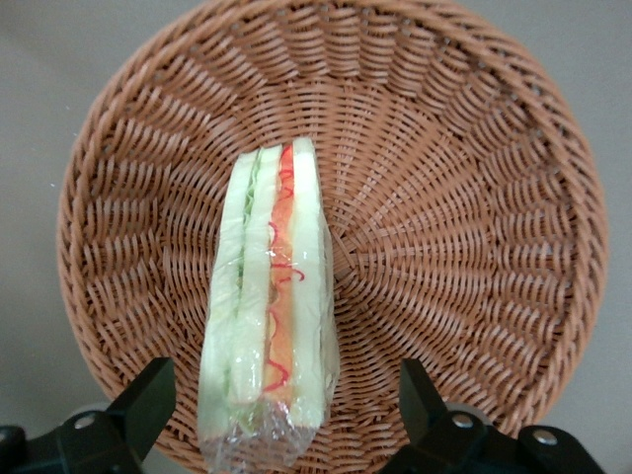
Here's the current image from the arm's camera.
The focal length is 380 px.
The basket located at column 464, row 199 lies roughly fifteen centimetres from the fingertips.
